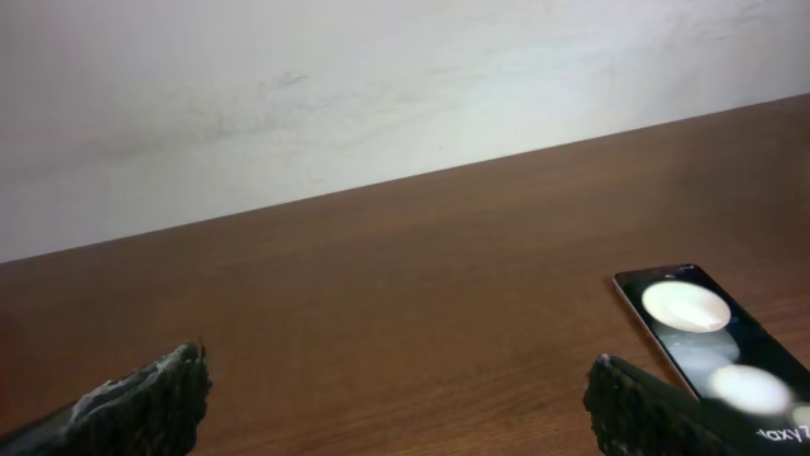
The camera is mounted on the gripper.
Whether the phone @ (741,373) is to the gripper's right. Format: JSON
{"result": true}
What's the image-vertical offset of the phone from the gripper's line in the wrist camera (mm)? Format: JSON Positive means up.
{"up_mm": -124}
What distance along the pointing axis separates the jaws from the phone (mm)? Format: JSON
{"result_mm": 121}
